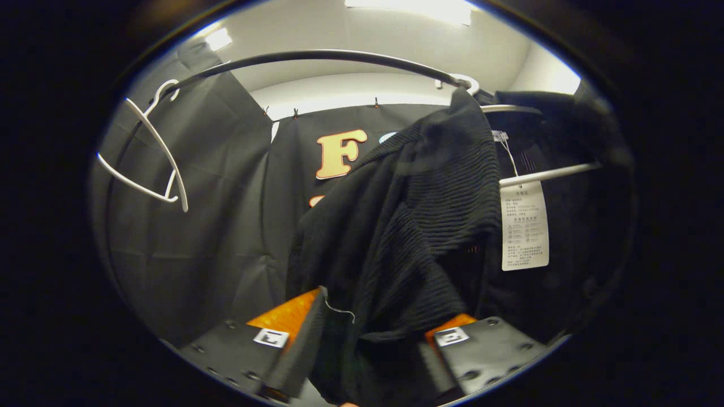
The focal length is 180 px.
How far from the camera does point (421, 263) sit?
103 mm

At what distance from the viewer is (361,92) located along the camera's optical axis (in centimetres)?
126.4

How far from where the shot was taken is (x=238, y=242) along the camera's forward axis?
679 millimetres

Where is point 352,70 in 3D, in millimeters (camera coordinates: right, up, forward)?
(-88, 1576, 1365)

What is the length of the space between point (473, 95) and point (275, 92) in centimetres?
188.7

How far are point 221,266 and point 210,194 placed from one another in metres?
0.35

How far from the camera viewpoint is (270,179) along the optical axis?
0.92 metres

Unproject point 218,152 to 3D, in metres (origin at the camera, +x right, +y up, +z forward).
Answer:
(-0.641, 0.272, 0.588)

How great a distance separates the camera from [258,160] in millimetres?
889

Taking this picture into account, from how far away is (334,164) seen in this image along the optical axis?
2.956 feet

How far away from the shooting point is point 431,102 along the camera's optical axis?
1205 millimetres

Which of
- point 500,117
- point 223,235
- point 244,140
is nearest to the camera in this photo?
point 500,117

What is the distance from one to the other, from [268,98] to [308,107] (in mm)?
689

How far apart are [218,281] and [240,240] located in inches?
9.92

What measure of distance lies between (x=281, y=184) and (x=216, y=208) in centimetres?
39.9

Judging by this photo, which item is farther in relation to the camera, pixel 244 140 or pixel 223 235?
pixel 244 140

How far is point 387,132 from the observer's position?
913 millimetres

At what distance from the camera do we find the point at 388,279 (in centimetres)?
11.3

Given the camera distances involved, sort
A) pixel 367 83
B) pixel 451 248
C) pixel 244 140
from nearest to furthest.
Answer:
pixel 451 248, pixel 244 140, pixel 367 83

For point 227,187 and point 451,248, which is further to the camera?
point 227,187

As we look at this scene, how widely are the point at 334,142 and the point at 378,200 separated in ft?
2.95

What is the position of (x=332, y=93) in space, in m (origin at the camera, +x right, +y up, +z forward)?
(-0.249, 1.100, 1.267)

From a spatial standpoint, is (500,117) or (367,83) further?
(367,83)
